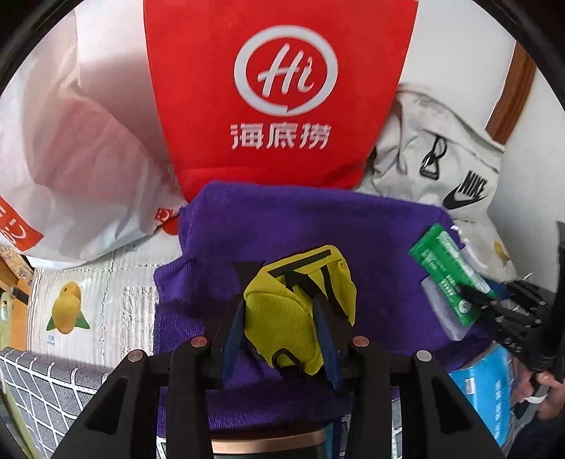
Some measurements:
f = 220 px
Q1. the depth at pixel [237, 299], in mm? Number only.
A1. 107

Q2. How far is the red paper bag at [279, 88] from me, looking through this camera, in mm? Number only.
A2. 146

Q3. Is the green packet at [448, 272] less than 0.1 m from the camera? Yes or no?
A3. No.

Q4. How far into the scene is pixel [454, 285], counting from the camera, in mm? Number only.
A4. 189

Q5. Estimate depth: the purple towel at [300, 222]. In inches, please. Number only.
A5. 9.2

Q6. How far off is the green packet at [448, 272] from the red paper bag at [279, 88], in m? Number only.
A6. 0.262

